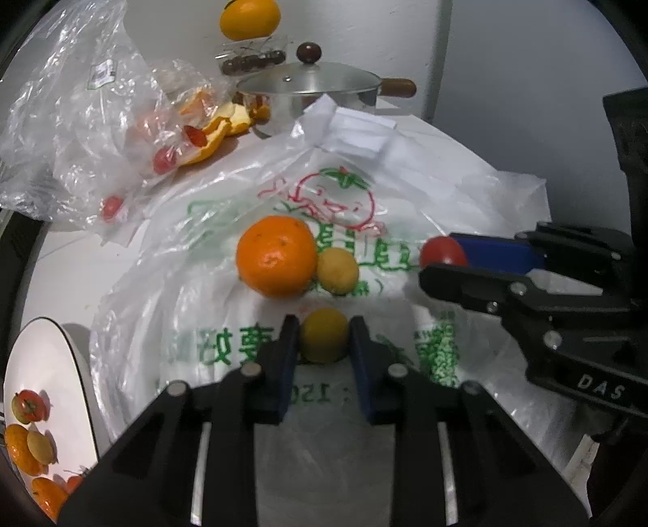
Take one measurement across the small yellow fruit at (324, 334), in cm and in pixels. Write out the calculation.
Real size: about 2.8 cm
Opposite edges: (323, 364), (325, 307)
Apparent size = sqrt((325 - 323)^2 + (364 - 307)^2) = 57 px
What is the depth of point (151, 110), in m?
0.163
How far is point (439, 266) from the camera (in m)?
0.102
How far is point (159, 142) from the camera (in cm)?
18.2
